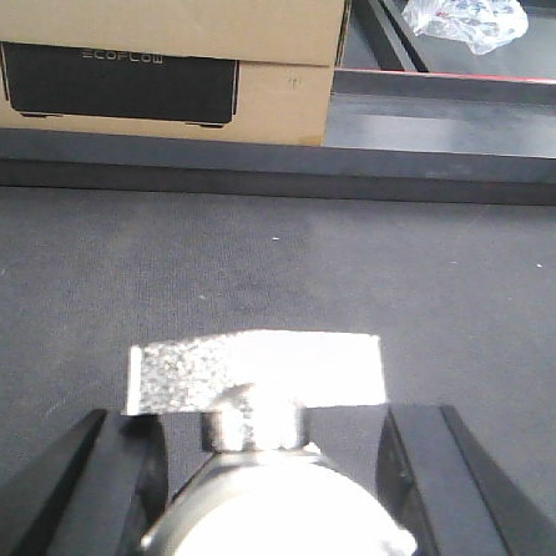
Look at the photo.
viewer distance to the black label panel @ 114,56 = 658 mm
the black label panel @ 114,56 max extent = 250 mm
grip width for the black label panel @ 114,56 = 74 mm
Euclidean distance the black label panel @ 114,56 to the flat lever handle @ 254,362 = 625 mm
